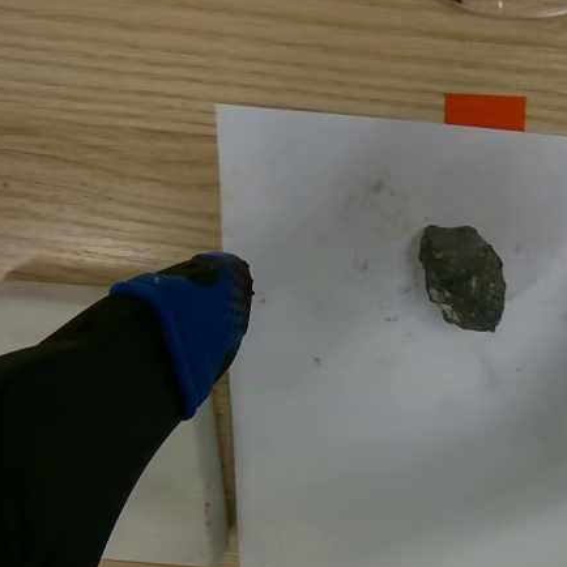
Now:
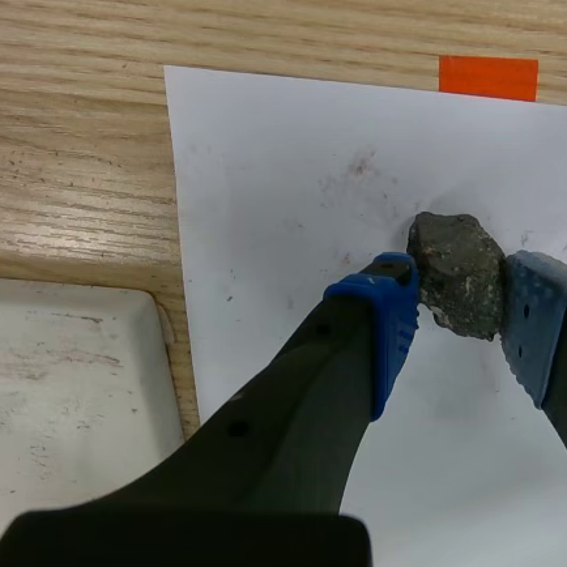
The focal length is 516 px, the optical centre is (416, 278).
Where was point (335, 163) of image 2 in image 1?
[357, 183]
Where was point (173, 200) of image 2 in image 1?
[217, 215]
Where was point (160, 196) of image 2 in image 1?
[207, 212]
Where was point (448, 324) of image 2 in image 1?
[456, 319]
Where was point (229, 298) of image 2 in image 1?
[263, 300]
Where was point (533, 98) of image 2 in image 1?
[522, 128]
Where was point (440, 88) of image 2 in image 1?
[446, 120]
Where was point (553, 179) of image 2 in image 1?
[541, 196]
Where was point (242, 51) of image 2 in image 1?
[282, 91]
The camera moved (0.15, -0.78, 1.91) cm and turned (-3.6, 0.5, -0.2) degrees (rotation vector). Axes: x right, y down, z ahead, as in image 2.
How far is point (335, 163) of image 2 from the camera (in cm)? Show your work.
Match in image 1: (357, 183)
Lens distortion: small
Corrected for the turn = (357, 183) rotated by (3.6, -0.5, 0.2) degrees = (352, 149)
Shift in x = 352 - 335 = 17 px
Pixels from centre = 352 - 416 = -64 px
Depth = (focal length * move right - pixels from centre * move ahead) / shift = (516 * 0.15 - (-64) * 1.91) / 17 = (77.4 - (-122.24)) / 17 = 199.64 / 17 = 11.7 cm
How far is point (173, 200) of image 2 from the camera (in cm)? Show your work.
Match in image 1: (217, 215)
Lens distortion: small
Corrected for the turn = (217, 215) rotated by (3.6, -0.5, 0.2) degrees = (210, 181)
Shift in x = 210 - 173 = 37 px
Pixels from centre = 210 - 416 = -206 px
Depth = (focal length * move right - pixels from centre * move ahead) / shift = (516 * 0.15 - (-206) * 1.91) / 37 = (77.4 - (-393.46)) / 37 = 470.86 / 37 = 12.7 cm
